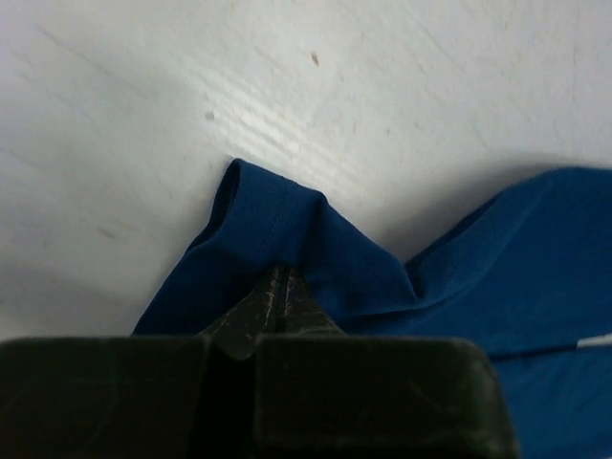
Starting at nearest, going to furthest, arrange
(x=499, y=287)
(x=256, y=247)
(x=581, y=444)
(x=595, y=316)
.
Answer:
(x=256, y=247)
(x=499, y=287)
(x=595, y=316)
(x=581, y=444)

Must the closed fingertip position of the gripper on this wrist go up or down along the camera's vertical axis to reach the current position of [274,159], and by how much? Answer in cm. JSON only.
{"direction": "up", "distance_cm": 4.4}

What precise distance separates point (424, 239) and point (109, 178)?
130 mm

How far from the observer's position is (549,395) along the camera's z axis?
0.23m

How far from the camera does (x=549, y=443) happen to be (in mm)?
241

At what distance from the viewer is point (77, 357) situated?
34 mm

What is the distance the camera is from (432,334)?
18.2 cm

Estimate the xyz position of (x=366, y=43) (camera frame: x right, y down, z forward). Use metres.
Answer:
(0.025, -0.070, 0.137)

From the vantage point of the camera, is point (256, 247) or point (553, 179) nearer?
point (256, 247)

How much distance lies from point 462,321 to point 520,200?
6.5 cm

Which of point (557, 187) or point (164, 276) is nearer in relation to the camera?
point (164, 276)

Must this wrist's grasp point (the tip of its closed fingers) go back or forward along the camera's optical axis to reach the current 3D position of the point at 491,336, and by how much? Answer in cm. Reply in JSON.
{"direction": "forward", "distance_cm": 4.8}

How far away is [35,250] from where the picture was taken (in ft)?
0.40

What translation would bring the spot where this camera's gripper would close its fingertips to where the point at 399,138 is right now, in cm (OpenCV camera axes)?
(4.6, -5.5, 0.3)

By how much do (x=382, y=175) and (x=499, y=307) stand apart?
0.10 m

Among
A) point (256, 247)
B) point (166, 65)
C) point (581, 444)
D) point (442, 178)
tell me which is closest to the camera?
point (166, 65)

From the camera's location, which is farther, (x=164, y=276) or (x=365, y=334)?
(x=365, y=334)

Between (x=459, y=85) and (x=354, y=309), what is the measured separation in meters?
0.10

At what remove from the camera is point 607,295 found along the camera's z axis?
0.21 meters

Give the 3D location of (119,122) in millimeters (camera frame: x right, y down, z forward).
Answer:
(-57, -35, 118)

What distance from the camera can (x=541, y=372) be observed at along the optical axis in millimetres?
218

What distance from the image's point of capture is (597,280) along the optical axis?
0.687 feet

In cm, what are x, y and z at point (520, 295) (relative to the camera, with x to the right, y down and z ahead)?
(11.7, 3.3, 19.6)

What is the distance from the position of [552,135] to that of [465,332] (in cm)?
10.5

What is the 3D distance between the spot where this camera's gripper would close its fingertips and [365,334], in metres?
0.05

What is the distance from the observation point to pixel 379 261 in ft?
0.51

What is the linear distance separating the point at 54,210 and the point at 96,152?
0.076 feet
